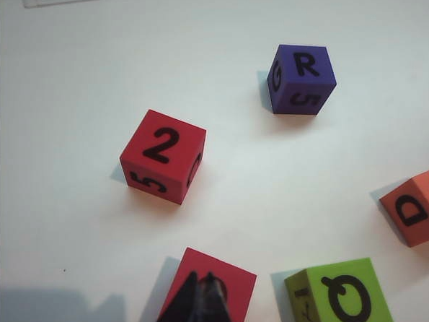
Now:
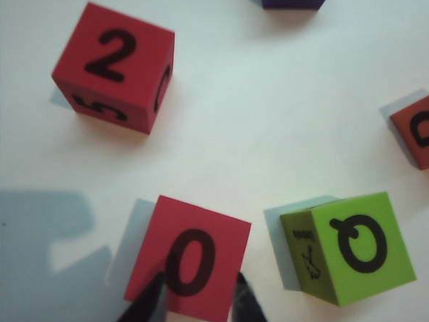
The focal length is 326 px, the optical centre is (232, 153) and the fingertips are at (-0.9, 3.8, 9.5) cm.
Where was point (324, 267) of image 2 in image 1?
[317, 319]
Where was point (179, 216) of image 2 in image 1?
[201, 265]
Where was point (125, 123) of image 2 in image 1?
[164, 194]
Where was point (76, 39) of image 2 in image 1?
[138, 134]
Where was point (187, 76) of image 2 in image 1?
[214, 161]
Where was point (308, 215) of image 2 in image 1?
[303, 273]
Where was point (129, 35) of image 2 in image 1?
[174, 132]
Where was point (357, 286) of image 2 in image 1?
out of view
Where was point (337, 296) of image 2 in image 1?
out of view
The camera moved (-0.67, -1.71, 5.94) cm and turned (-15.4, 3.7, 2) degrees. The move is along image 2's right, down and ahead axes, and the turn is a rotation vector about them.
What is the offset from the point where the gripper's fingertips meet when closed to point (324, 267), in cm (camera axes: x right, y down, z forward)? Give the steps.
Same point in image 1: (317, 319)
Lens distortion: small
With the camera's turn undone = (317, 319) rotated by (15.4, -3.7, -2) degrees = (292, 216)
Shift in y = 216 − 267 = -51 px
Pixels from centre = 216 − 153 = 63 px
Depth = (focal length × move down − pixels from centre × move ahead) ÷ shift = (326 × (-1.71) − 63 × 5.94) ÷ (-51) = (-557.46 − 374.22) ÷ (-51) = -931.68 ÷ (-51) = 18.3 cm
Right of the camera = (x − centre x) × depth ÷ focal length = (324 − 232) × 18.3 ÷ 326 = 5.2 cm
Down from the camera = (y − centre y) × depth ÷ focal length = (267 − 153) × 18.3 ÷ 326 = 6.4 cm
From the fingertips = (right, down, depth) − fingertips = (5.2, 6.4, 18.3) − (-0.9, 3.8, 9.5) = (6.1, 2.6, 8.8) cm
Would closing now pinch that exact spot? no
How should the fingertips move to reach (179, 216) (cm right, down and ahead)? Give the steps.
Same point in image 1: (201, 265)
Lens distortion: small
With the camera's turn undone = (201, 265) rotated by (15.4, -3.7, -2) degrees = (184, 175)
Shift in y = 175 − 216 = -41 px
Pixels from centre = 175 − 153 = 22 px
Depth = (focal length × move down − pixels from centre × move ahead) ÷ shift = (326 × (-1.71) − 22 × 5.94) ÷ (-41) = (-557.46 − 130.68) ÷ (-41) = -688.14 ÷ (-41) = 16.8 cm
Right of the camera = (x − centre x) × depth ÷ focal length = (179 − 232) × 16.8 ÷ 326 = -2.7 cm
Down from the camera = (y − centre y) × depth ÷ focal length = (216 − 153) × 16.8 ÷ 326 = 3.2 cm
From the fingertips = (right, down, depth) − fingertips = (-2.7, 3.2, 16.8) − (-0.9, 3.8, 9.5) = (-1.8, -0.6, 7.3) cm
Would closing now pinch that exact spot? no
